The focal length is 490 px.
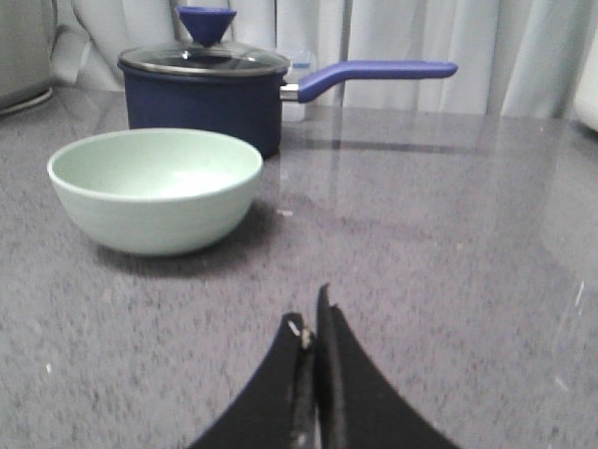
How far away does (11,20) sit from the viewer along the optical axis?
1.902 feet

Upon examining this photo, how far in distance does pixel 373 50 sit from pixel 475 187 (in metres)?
0.32

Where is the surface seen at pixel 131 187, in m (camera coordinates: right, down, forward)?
(-0.127, -0.028, 0.378)

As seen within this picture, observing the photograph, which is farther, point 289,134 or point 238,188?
point 289,134

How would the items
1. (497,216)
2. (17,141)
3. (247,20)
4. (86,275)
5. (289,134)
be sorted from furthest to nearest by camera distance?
(247,20) > (289,134) > (17,141) > (497,216) > (86,275)

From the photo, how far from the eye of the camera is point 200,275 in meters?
0.31

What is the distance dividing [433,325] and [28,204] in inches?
12.44

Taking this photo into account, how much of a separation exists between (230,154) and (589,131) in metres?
0.55

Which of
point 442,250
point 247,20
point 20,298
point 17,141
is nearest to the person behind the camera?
point 20,298

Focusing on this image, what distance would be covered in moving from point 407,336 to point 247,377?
0.09 m

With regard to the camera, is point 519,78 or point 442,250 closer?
point 442,250

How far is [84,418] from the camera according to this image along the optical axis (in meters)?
0.21

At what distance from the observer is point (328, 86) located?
1.636ft

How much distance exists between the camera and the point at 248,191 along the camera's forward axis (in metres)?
0.32

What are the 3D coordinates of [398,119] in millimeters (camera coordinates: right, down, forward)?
(141, -149, 700)

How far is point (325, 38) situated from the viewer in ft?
2.30

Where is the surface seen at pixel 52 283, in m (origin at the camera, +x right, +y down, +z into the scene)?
(-0.145, 0.034, 0.295)

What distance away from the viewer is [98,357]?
0.24 metres

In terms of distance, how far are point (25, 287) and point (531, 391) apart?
27.5cm

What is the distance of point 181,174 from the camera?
1.295ft

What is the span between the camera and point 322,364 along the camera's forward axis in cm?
9.2

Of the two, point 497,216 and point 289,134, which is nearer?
point 497,216

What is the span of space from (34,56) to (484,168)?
0.57 metres
